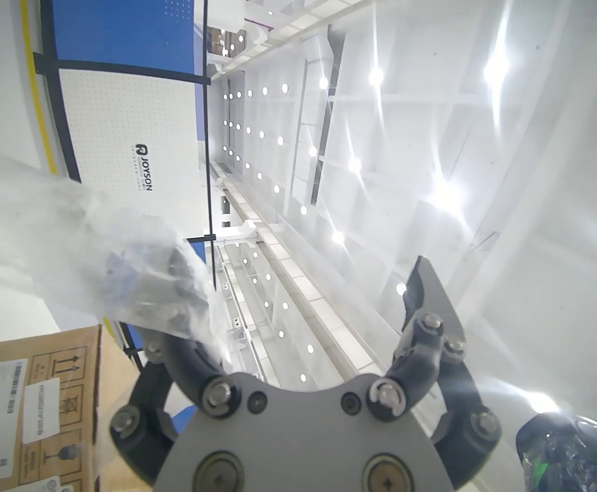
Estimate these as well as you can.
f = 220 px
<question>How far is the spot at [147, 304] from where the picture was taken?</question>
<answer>76 mm</answer>
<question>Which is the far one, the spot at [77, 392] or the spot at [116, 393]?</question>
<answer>the spot at [116, 393]</answer>
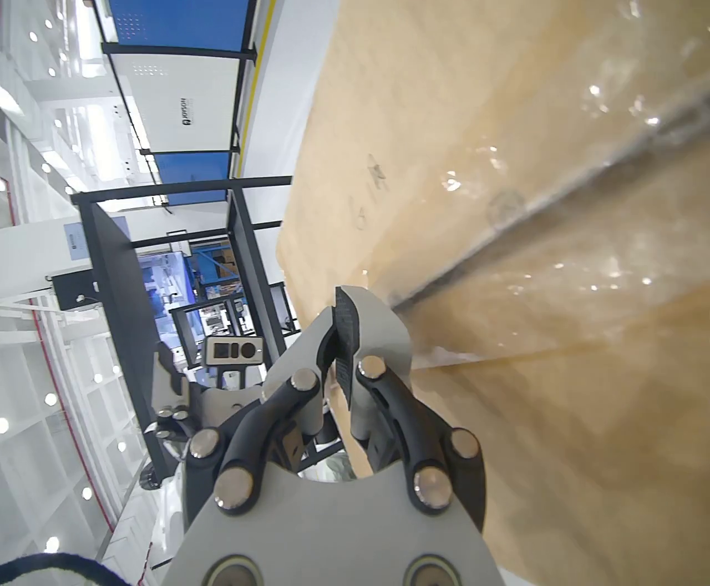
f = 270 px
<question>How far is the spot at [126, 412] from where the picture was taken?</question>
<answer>4385 mm</answer>
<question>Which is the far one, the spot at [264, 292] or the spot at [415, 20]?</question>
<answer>the spot at [264, 292]</answer>
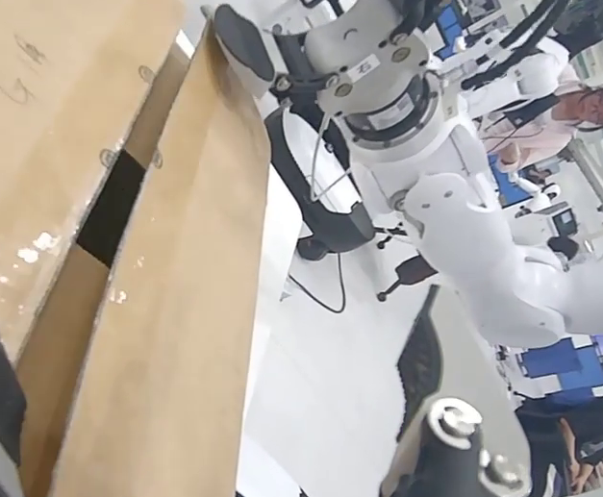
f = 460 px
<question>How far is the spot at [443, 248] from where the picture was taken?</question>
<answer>459 mm</answer>
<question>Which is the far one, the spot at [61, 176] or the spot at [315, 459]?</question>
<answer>the spot at [315, 459]</answer>
